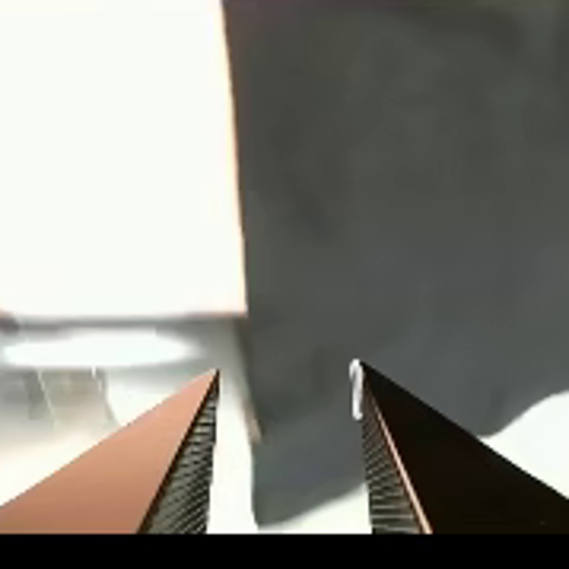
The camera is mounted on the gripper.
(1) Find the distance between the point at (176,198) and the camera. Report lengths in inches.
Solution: 8.7 in.
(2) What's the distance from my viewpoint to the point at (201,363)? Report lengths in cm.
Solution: 27.9 cm.
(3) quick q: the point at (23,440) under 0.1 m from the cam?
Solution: No.
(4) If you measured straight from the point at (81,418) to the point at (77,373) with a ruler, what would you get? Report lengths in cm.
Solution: 2.5 cm.
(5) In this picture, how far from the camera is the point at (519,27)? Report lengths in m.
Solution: 0.229 m.
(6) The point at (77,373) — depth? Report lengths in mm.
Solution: 256 mm.
